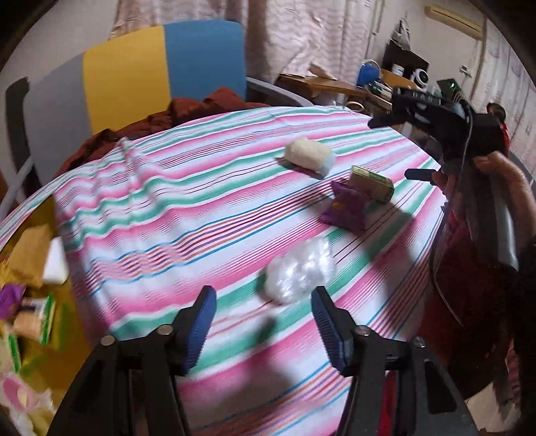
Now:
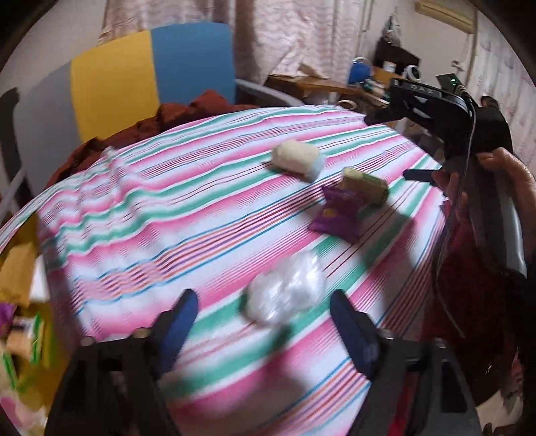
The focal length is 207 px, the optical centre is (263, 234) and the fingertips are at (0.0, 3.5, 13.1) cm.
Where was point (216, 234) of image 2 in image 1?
[235, 221]
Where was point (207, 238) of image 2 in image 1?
[225, 224]
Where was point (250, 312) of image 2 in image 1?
[267, 291]
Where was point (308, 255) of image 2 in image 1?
[321, 240]
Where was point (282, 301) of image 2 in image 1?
[298, 280]
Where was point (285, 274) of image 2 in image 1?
[300, 257]
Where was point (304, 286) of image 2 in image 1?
[318, 267]
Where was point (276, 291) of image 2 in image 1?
[291, 272]
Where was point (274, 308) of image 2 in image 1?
[290, 286]
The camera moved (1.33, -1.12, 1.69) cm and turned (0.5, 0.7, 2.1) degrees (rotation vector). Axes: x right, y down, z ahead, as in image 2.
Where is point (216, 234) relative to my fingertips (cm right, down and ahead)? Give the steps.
In image 1: (235, 221)
Lens distortion: small
Without the rotation = (235, 221) rotated by (-0.5, -0.7, -2.1) degrees = (232, 224)
Shift in x = 232 - 216 = 16 px
Pixels from centre = 232 - 263 = -31 px
Depth = (focal length · move right - pixels from centre · move ahead) / shift = (207 · 1.33 - (-31) · 1.69) / 16 = (275.31 - (-52.39)) / 16 = 327.7 / 16 = 20.5 cm
Right of the camera = (x - centre x) · depth / focal length = (216 - 263) · 20.5 / 207 = -4.7 cm
Down from the camera = (y - centre y) · depth / focal length = (234 - 234) · 20.5 / 207 = 0.0 cm
Offset = (right, down, depth) - fingertips = (-4.7, 0.0, 20.5) - (0.0, 3.5, 13.1) = (-4.7, -3.5, 7.4) cm
Would the fingertips close on that exact spot? no
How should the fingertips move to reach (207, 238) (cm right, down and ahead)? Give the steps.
In image 1: (225, 224)
Lens distortion: too large to triangulate
Depth ≈ 20.7 cm
Right of the camera ≈ -5.8 cm
Down from the camera ≈ 0.4 cm
Offset = (right, down, depth) - fingertips = (-5.8, 0.4, 20.7) - (0.0, 3.5, 13.1) = (-5.8, -3.1, 7.6) cm
Would the fingertips close on that exact spot? no
